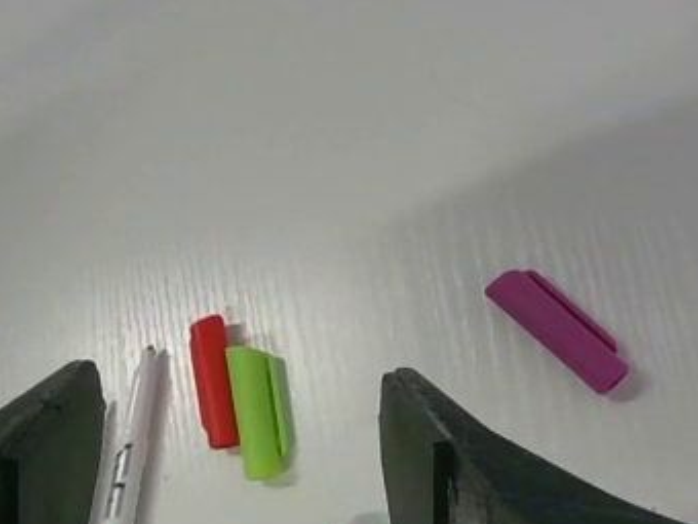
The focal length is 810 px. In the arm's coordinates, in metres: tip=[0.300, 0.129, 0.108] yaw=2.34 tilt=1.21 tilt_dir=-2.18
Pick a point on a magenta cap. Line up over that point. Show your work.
Magenta cap: pixel (528, 296)
Going straight down, the gripper lands at: (413, 429)
Gap right in the image ≈ 0.037 m
Gap up in the image ≈ 0.034 m
Image right, in the arm's axes = (cos(yaw), sin(yaw)) = (cos(2.34), sin(2.34)) = (-0.696, 0.718)
Image up, in the arm's axes = (-sin(yaw), cos(yaw)) = (-0.718, -0.696)
Move = gap right · image right + gap up · image up = 0.037 · (-0.696, 0.718) + 0.034 · (-0.718, -0.696) = (-0.050, 0.003) m
Goal = tip + move = (0.300, 0.129) + (-0.050, 0.003) = (0.250, 0.132) m
Distance to move = √((-0.050)² + 0.003²) = 0.050 m
Lined up already (within 0.02 m)? 0.050 ≥ 0.02, so no
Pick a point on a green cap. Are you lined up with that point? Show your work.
Green cap: pixel (253, 372)
Going straight down, the gripper lands at: (413, 429)
Gap right in the image ≈ -0.048 m
Gap up in the image ≈ 0.018 m
Image right, in the arm's axes = (cos(yaw), sin(yaw)) = (cos(2.34), sin(2.34)) = (-0.696, 0.718)
Image up, in the arm's axes = (-sin(yaw), cos(yaw)) = (-0.718, -0.696)
Move = gap right · image right + gap up · image up = -0.048 · (-0.696, 0.718) + 0.018 · (-0.718, -0.696) = (0.020, -0.047) m
Goal = tip + move = (0.300, 0.129) + (0.020, -0.047) = (0.320, 0.082) m
Distance to move = √(0.020² + (-0.047)²) = 0.051 m
Lined up (within 0.02 m)? 0.051 ≥ 0.02, so no
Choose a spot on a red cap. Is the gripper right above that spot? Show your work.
Red cap: pixel (208, 342)
Going straight down, the gripper lands at: (413, 429)
Gap right in the image ≈ -0.063 m
Gap up in the image ≈ 0.029 m
Image right, in the arm's axes = (cos(yaw), sin(yaw)) = (cos(2.34), sin(2.34)) = (-0.696, 0.718)
Image up, in the arm's axes = (-sin(yaw), cos(yaw)) = (-0.718, -0.696)
Move = gap right · image right + gap up · image up = -0.063 · (-0.696, 0.718) + 0.029 · (-0.718, -0.696) = (0.023, -0.065) m
Goal = tip + move = (0.300, 0.129) + (0.023, -0.065) = (0.323, 0.064) m
Distance to move = √(0.023² + (-0.065)²) = 0.069 m
Lined up (within 0.02 m)? 0.069 ≥ 0.02, so no
